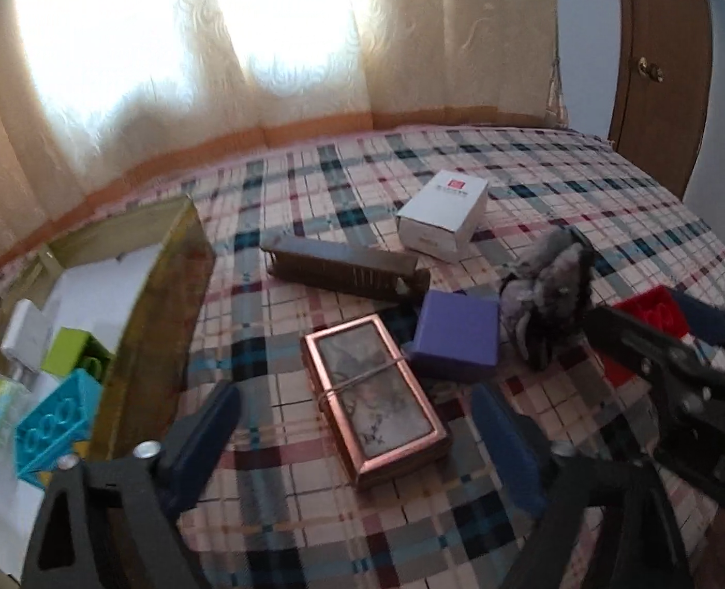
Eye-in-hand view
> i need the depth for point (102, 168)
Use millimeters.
291
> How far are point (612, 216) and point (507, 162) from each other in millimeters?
132
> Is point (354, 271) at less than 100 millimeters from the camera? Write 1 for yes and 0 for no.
0
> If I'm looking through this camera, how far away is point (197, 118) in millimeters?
305
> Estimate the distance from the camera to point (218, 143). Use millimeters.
340
